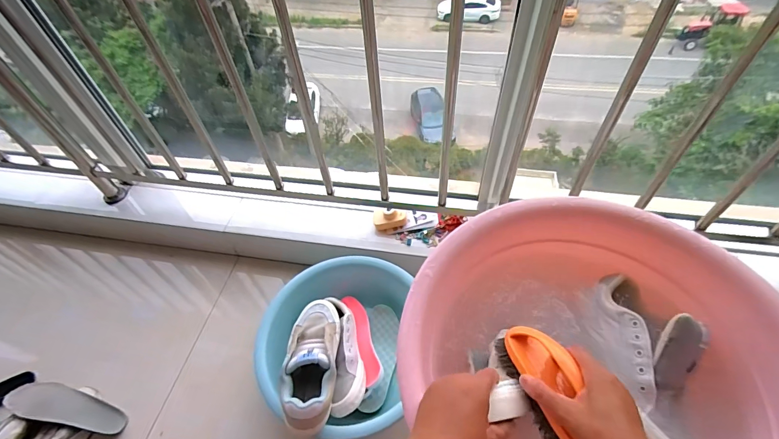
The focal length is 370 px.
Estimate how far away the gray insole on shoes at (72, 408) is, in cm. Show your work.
Edge pixels: (3, 399), (128, 418)
True size ~ 25.8 cm
Size in the image = sqrt((128 - 3)**2 + (418 - 399)**2) = 126 px
Distance = focal length * true size / size in the image = 370 * 25.8 / 126 = 75.8 cm
